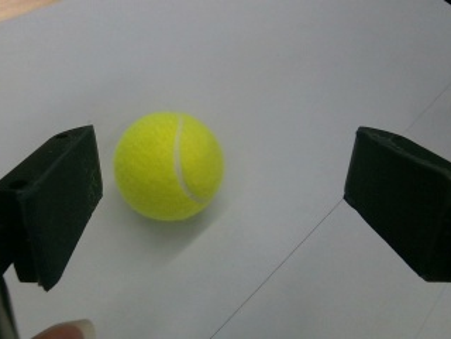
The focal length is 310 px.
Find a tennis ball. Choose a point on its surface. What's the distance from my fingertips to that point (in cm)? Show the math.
Where the fingertips would meet: at (217, 156), depth ≈ 10.8 cm
Tennis ball: at (168, 167), depth ≈ 15.9 cm
Ahead = object depth - fingertip depth = 15.9 - 10.8 = 5.1 cm
Right of the fingertips ≈ -2.3 cm
Down from the fingertips ≈ 0.3 cm
Total distance = √(ahead² + right² + down²) = √(5.1² + (-2.3)² + 0.3²) = 5.6 cm
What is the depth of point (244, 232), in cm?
21.2
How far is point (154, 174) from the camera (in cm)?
15.9
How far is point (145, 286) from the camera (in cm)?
18.6
